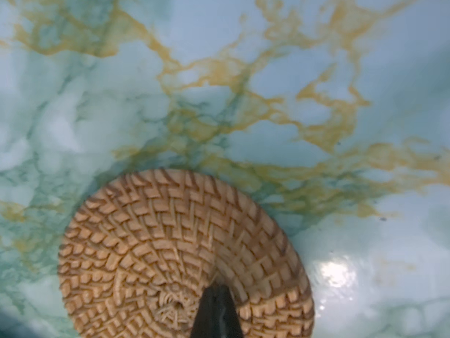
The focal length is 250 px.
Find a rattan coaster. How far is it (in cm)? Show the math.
Position in the image: (168, 232)
Edge pixels: (60, 280), (306, 274)
Span in pixels = sqrt((306 - 60)**2 + (280 - 274)**2) = 246 px
Actual span ~ 9.9 cm
Distance from the camera = focal length * actual span / span in pixels = 250 * 9.9 / 246 = 10.1 cm
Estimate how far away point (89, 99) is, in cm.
8.9
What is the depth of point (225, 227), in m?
0.087
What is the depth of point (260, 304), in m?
0.090
